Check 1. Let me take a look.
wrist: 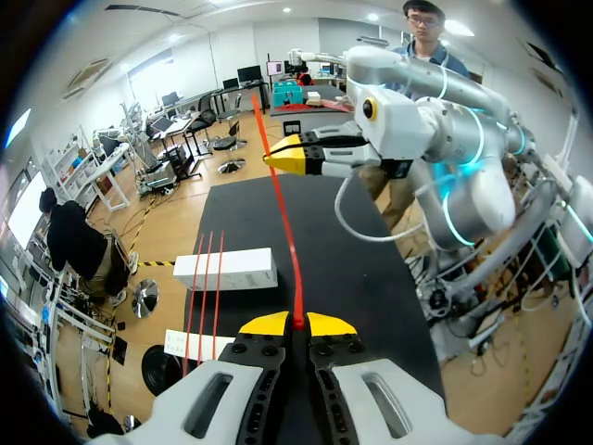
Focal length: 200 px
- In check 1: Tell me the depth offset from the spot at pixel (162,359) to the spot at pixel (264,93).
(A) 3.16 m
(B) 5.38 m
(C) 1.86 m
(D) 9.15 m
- (A) 3.16 m
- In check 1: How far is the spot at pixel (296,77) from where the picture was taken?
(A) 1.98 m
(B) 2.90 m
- (B) 2.90 m
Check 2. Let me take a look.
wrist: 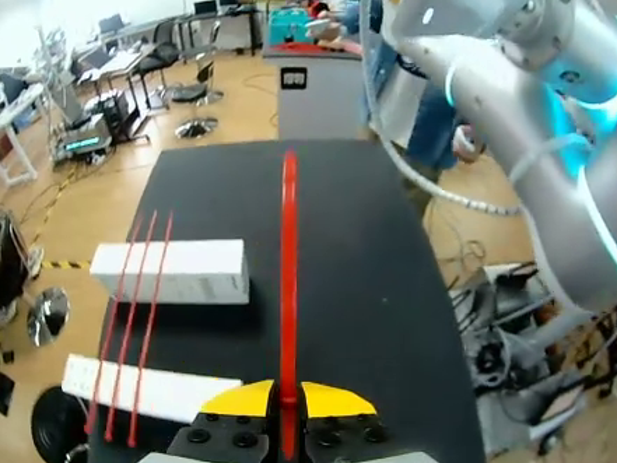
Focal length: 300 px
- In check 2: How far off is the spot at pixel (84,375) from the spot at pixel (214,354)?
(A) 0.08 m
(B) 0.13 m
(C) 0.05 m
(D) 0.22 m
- (D) 0.22 m
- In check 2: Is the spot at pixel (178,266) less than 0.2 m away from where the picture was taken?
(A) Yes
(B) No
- (B) No
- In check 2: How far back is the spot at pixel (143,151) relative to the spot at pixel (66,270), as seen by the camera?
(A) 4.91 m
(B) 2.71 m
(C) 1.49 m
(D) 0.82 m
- (D) 0.82 m
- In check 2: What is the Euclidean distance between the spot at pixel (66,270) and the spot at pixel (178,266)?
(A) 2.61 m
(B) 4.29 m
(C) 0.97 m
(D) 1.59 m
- (D) 1.59 m
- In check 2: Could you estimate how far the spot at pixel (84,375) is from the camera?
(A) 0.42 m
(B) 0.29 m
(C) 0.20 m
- (B) 0.29 m
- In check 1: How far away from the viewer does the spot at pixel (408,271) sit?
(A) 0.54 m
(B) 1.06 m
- (A) 0.54 m
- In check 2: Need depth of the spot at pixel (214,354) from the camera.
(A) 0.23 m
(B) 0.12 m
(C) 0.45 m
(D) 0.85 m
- (C) 0.45 m
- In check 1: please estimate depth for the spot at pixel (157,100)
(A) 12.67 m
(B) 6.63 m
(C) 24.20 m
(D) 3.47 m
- (D) 3.47 m
